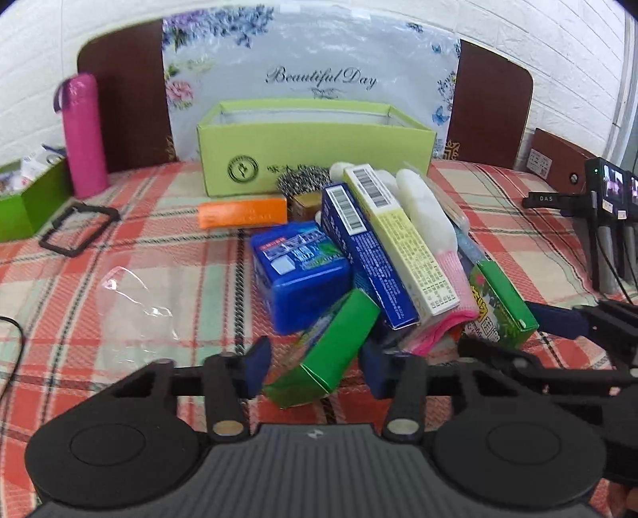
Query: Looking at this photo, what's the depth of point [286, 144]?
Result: 302 millimetres.
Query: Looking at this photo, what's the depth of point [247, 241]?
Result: 280 millimetres.
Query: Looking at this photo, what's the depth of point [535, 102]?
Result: 450 millimetres.
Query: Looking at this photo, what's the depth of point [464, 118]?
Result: 455 millimetres.
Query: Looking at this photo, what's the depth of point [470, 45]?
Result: 359 millimetres.
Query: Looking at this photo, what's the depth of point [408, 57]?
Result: 374 millimetres.
